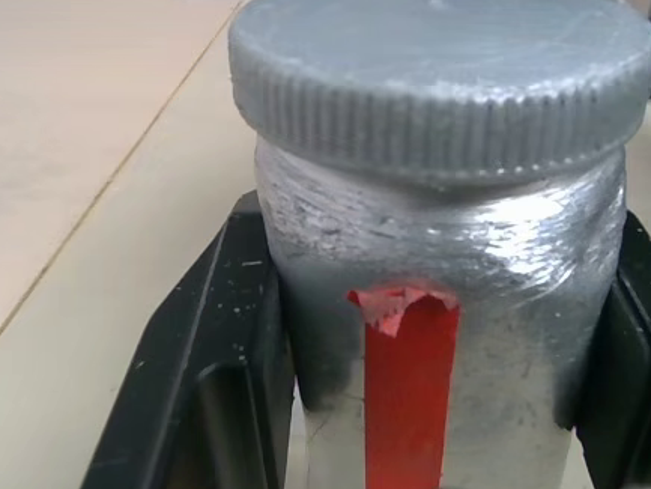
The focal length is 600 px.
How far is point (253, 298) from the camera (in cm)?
6.5
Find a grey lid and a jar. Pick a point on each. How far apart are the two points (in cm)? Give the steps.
Grey lid: at (435, 75), depth ~ 5.2 cm
Jar: at (495, 187), depth ~ 5.4 cm
Offset in the image plane ~ 1.1 cm
Depth offset = 5.4 - 5.2 = 0.2 cm
Distance = sqrt(offset in the image plane**2 + depth offset**2) = sqrt(1.1**2 + 0.2**2) = 1.1 cm
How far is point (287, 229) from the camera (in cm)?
6.4
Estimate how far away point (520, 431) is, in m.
0.070
